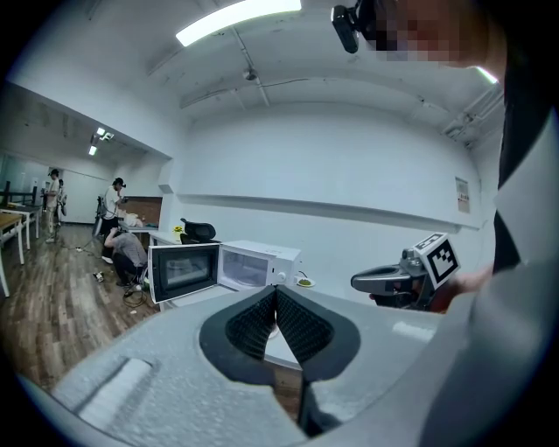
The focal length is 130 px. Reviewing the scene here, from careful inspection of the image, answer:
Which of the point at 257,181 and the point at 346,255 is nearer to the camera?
the point at 346,255

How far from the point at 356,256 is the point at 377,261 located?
0.977 ft

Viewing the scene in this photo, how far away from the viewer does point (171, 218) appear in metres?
2.152

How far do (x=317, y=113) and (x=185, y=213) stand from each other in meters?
2.852

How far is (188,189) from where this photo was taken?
6.748ft

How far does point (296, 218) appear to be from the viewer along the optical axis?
171.8 cm

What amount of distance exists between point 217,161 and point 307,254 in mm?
1984

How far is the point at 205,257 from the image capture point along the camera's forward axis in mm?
628

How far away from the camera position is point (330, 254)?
1.597 metres

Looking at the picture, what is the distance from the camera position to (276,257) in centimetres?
58.1

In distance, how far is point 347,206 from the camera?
1474mm

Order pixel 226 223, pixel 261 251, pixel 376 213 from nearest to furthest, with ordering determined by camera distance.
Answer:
pixel 261 251 < pixel 376 213 < pixel 226 223

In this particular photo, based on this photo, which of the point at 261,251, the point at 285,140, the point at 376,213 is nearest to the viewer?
the point at 261,251

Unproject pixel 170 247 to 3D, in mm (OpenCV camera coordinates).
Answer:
(-453, 104, 451)

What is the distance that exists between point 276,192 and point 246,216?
23.04 inches

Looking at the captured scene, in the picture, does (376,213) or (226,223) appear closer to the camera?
(376,213)

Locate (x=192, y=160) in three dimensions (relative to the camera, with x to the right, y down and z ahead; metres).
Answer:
(-1.647, -1.187, 2.071)

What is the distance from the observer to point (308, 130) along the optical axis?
62.73 inches

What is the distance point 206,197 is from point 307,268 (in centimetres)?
194.9

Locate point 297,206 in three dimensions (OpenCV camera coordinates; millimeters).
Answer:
(241, -219, 1716)

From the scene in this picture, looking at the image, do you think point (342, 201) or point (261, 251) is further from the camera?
point (342, 201)

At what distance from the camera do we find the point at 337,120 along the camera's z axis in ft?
4.947

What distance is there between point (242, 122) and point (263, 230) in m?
1.828
